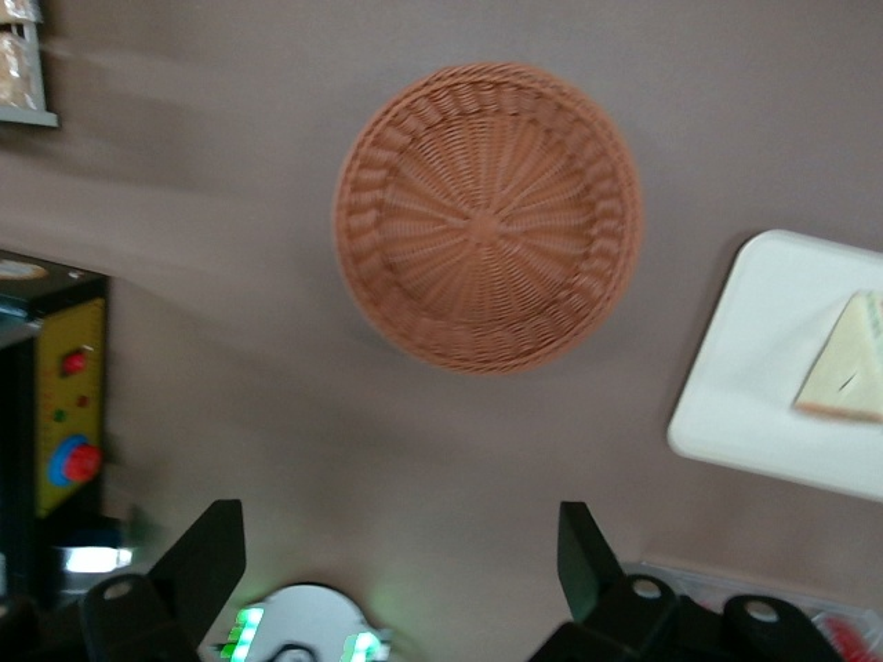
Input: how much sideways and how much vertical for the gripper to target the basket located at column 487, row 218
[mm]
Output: 58 to the right; 109 up
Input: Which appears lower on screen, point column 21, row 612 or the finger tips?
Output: point column 21, row 612
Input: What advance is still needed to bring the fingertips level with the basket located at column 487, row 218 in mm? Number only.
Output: 409
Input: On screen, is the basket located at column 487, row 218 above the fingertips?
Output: yes
